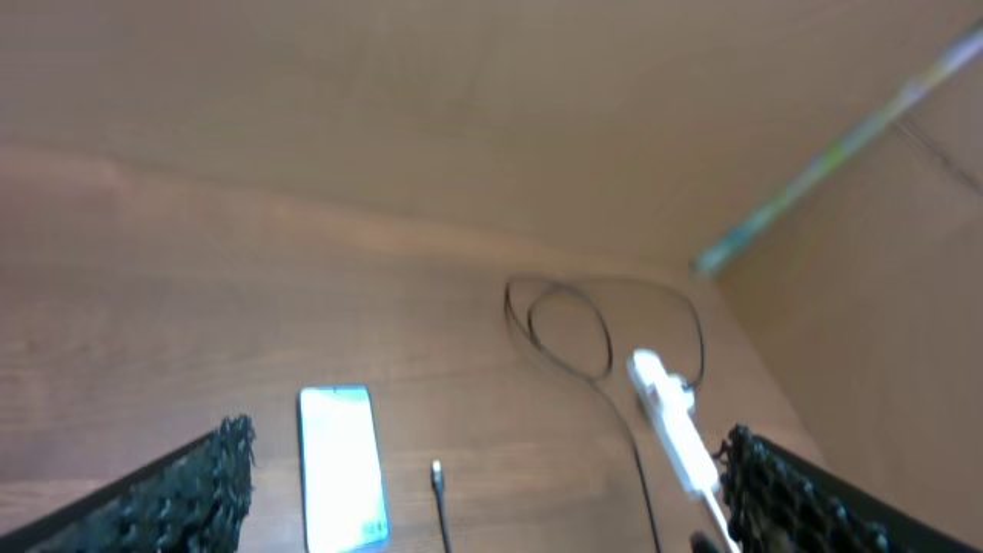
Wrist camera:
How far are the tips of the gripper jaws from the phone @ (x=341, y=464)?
About 44.4 centimeters

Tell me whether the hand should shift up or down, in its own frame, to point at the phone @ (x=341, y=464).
Down

